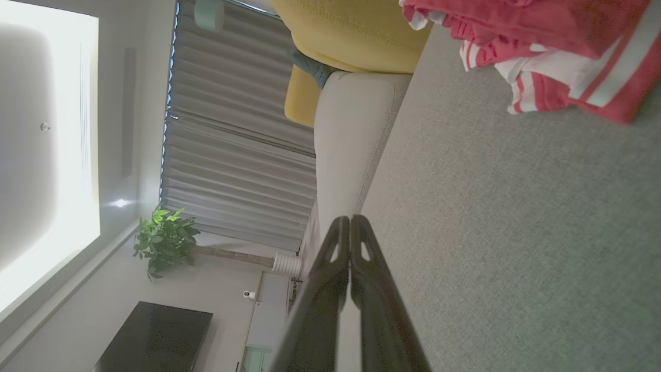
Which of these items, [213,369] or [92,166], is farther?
[92,166]

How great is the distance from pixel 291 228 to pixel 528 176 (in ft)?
14.430

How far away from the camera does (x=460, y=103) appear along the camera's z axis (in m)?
0.243

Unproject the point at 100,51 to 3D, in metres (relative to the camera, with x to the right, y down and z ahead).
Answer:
(-2.227, -1.305, 2.896)

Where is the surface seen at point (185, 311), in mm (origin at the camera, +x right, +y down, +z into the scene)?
(-1474, 1279, 2928)

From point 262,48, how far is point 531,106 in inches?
153.36

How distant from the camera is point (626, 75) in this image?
110 mm

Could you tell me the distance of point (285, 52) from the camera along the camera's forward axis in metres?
3.585

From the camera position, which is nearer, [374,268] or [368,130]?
[374,268]

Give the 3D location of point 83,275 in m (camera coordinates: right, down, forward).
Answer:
(-2.677, 0.964, 3.133)

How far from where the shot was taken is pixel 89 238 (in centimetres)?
335.6

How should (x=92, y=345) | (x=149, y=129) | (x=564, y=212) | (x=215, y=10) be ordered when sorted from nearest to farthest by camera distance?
(x=564, y=212)
(x=92, y=345)
(x=215, y=10)
(x=149, y=129)

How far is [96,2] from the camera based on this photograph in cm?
266.7

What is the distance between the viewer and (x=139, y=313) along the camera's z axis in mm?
2781

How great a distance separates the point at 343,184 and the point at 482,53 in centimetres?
56.3

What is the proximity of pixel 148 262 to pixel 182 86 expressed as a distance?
7.194 feet

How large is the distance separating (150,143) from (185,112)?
25.66 inches

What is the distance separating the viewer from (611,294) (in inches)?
4.23

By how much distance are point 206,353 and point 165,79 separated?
314.9 centimetres

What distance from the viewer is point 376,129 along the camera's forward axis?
64.9 cm

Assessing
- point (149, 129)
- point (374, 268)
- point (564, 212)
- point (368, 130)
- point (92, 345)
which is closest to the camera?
point (374, 268)

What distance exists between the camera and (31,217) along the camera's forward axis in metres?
2.642
